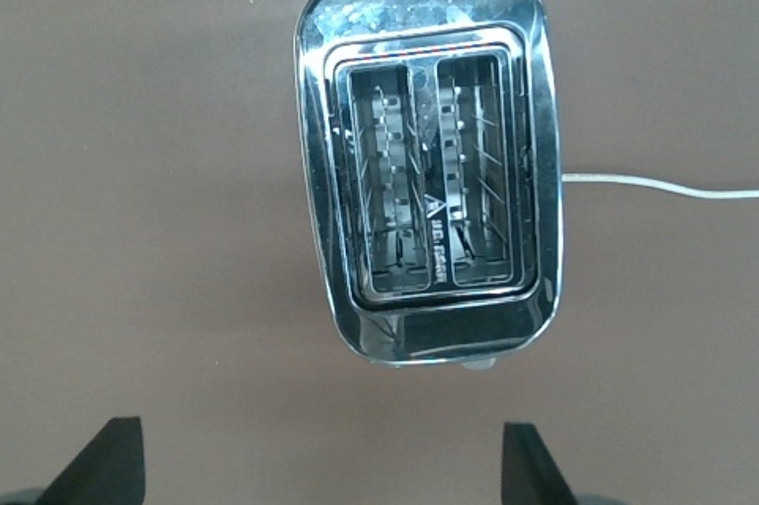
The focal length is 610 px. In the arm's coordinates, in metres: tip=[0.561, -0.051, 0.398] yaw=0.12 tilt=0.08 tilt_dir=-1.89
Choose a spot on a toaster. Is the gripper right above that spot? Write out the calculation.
Toaster: pixel (429, 204)
Going straight down, the gripper lands at: (359, 243)
Offset right in the image: about 0.043 m
Offset up in the image: about 0.024 m
Image right, in the arm's axes = (cos(yaw), sin(yaw)) = (cos(0.12), sin(0.12)) = (0.993, 0.120)
Image up, in the arm's axes = (-sin(yaw), cos(yaw)) = (-0.120, 0.993)
Move = offset right * image right + offset up * image up = 0.043 * (0.993, 0.120) + 0.024 * (-0.120, 0.993) = (0.040, 0.029) m
New position = tip + move = (0.561, -0.051) + (0.040, 0.029) = (0.601, -0.022) m
Distance to move = sqrt(0.040^2 + 0.029^2) = 0.049 m
Lined up (within 0.02 m)? 0.049 >= 0.02, so no
